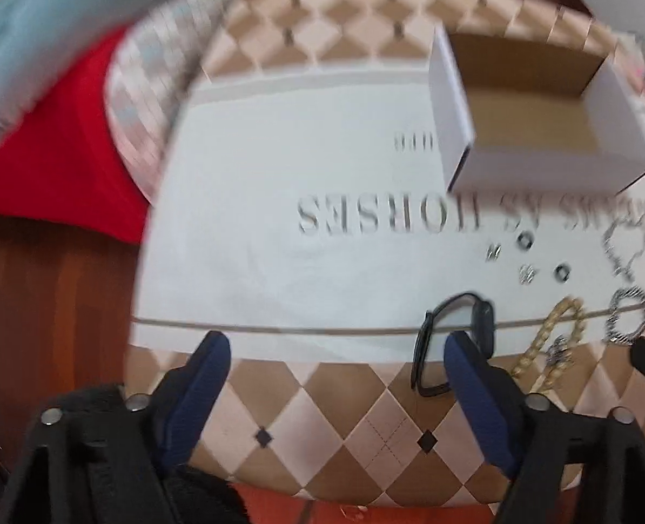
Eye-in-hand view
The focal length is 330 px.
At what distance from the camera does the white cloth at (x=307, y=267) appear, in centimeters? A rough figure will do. approximately 24 centimetres
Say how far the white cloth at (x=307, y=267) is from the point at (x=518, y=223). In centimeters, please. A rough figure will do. approximately 17 centimetres
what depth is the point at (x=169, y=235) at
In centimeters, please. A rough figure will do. approximately 27 centimetres
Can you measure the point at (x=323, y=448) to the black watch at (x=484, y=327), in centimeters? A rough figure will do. approximately 14 centimetres
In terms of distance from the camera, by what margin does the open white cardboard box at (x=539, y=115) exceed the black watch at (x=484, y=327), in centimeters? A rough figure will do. approximately 5 centimetres
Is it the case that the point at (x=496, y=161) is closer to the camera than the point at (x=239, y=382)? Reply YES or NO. YES
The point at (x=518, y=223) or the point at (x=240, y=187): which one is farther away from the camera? the point at (x=240, y=187)
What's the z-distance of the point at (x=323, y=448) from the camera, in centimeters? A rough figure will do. approximately 21 centimetres
